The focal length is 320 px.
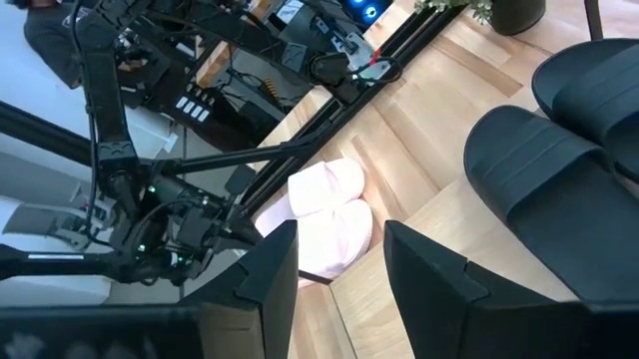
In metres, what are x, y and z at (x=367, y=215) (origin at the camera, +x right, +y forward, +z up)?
(0.074, 0.480, -0.058)

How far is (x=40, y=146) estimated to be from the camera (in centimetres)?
50.3

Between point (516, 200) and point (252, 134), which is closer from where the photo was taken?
point (516, 200)

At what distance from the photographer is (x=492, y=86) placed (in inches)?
17.52

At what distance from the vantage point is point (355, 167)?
0.543 metres

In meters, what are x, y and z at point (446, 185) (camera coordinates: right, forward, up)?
(0.172, 0.432, -0.012)

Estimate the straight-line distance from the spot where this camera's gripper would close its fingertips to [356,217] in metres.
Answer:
0.381

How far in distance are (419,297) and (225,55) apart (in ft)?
5.235

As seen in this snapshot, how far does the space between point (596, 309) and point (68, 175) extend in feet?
14.497

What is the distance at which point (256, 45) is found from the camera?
48.1 cm

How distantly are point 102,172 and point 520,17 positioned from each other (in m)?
0.584

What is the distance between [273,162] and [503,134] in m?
0.492

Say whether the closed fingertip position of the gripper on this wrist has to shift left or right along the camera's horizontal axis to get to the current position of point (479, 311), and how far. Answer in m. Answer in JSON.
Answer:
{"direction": "right", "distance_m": 0.018}

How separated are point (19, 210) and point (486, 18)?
4.005 m

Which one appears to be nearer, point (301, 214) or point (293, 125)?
point (301, 214)

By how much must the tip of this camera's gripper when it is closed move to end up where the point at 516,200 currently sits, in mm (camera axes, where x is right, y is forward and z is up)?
(152, 154, -1)

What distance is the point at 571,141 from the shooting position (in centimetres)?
25.8

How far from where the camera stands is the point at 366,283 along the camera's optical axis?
40.8 cm

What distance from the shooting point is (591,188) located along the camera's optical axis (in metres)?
0.261

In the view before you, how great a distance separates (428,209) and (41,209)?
3905 millimetres

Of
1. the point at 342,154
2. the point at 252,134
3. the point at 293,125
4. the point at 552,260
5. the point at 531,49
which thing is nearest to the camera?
the point at 552,260

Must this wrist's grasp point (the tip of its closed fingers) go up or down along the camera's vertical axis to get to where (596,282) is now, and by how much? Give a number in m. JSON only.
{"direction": "down", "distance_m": 0.060}

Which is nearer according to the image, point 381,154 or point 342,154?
point 381,154

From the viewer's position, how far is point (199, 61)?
1.640 metres

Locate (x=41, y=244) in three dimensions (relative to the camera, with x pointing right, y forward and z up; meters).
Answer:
(-2.669, 3.096, -0.660)

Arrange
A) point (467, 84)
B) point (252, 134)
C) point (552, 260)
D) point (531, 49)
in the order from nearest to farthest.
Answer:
point (552, 260)
point (531, 49)
point (467, 84)
point (252, 134)

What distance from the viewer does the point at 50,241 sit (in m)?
3.149
